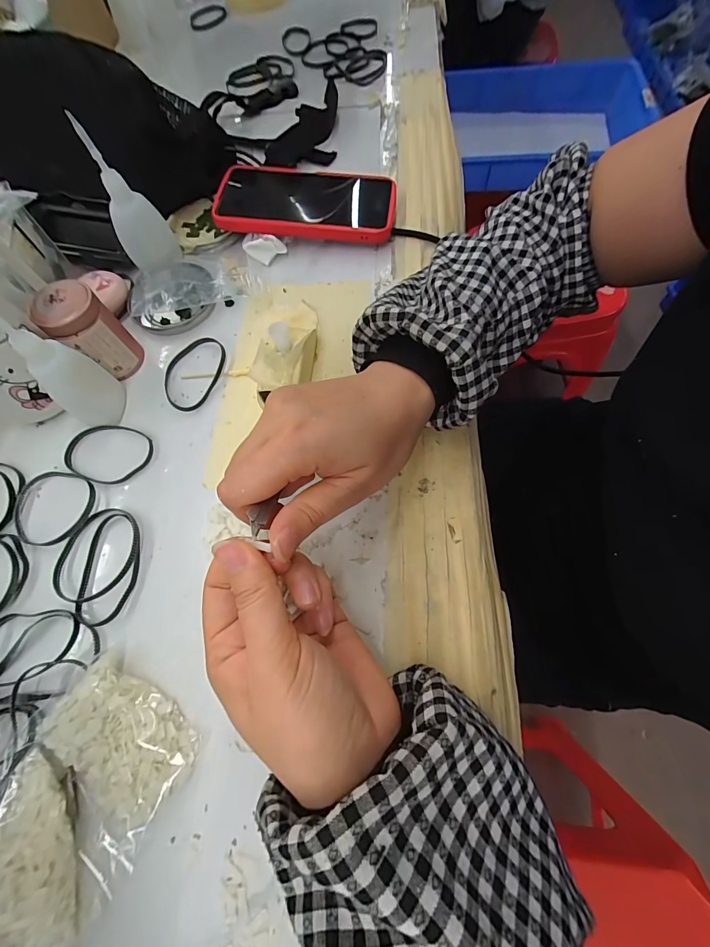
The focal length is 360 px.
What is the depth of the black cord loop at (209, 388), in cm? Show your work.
Opposite edges: (215, 339), (173, 408)
True size parallel to the image plane ~ 6.8 cm
Apparent size = sqrt((215 - 173)**2 + (408 - 339)**2) = 81 px
Depth = focal length * true size / apparent size = 360 * 6.8 / 81 = 30.2 cm
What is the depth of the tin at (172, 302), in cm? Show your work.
Opposite edges: (130, 297), (216, 297)
True size parallel to the image plane ~ 7.9 cm
Apparent size = 216 - 130 = 86 px
Depth = focal length * true size / apparent size = 360 * 7.9 / 86 = 33.1 cm
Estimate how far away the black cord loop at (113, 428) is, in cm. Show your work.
Opposite edges: (63, 455), (153, 455)
True size parallel to the image plane ~ 6.9 cm
Apparent size = 153 - 63 = 90 px
Depth = focal length * true size / apparent size = 360 * 6.9 / 90 = 27.6 cm
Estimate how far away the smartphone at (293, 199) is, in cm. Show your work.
Opposite edges: (214, 197), (395, 212)
True size parallel to the image plane ~ 17.5 cm
Apparent size = sqrt((395 - 214)**2 + (212 - 197)**2) = 182 px
Depth = focal length * true size / apparent size = 360 * 17.5 / 182 = 34.6 cm
